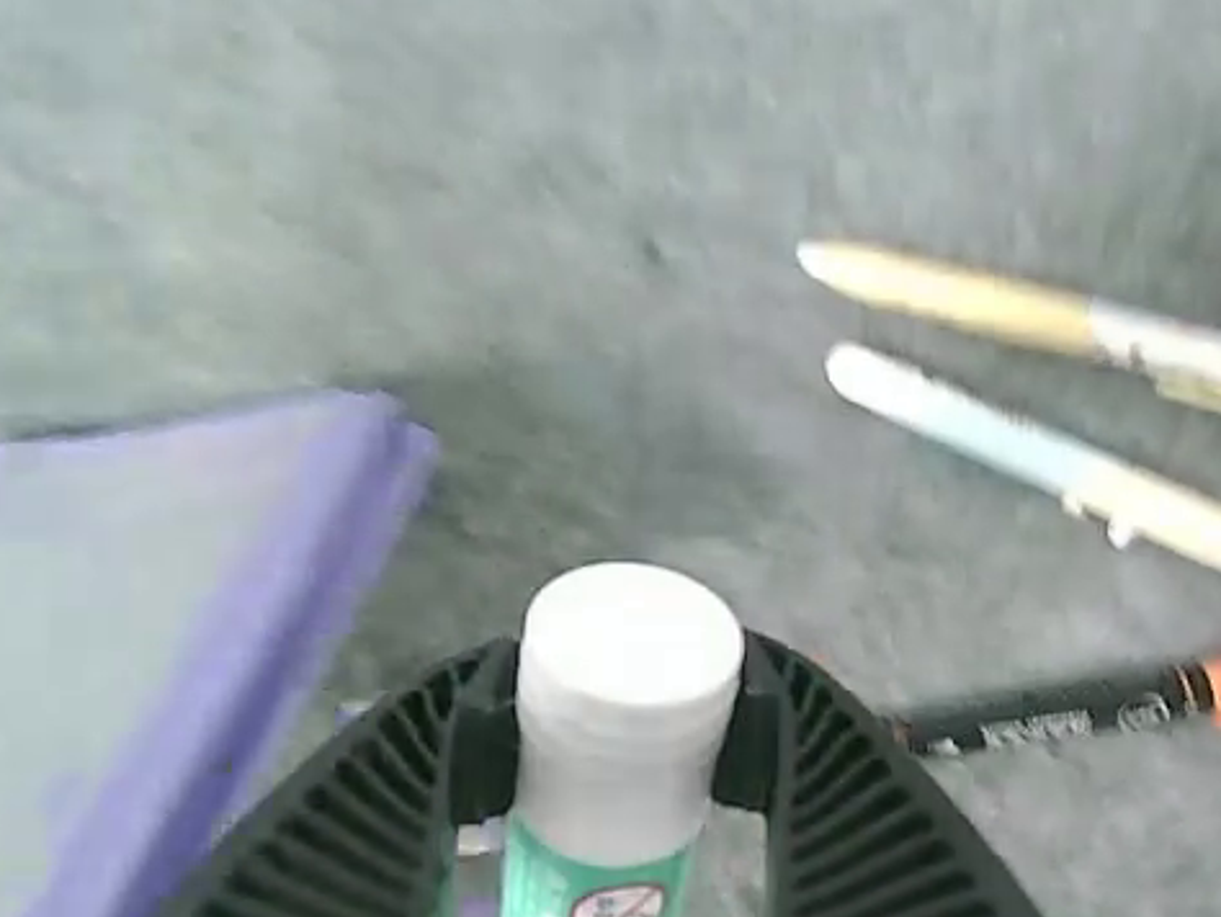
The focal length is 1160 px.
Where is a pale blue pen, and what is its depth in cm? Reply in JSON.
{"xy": [1126, 498], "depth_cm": 26.4}
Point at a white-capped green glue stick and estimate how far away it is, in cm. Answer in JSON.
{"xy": [619, 691], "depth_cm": 11.4}
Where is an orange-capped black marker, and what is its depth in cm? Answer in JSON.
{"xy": [1155, 696], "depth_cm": 26.9}
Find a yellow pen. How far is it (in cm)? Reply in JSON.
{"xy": [1106, 333], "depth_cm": 26.7}
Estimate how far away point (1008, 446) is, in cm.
27.2
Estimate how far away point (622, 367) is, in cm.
28.8
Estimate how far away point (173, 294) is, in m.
0.30
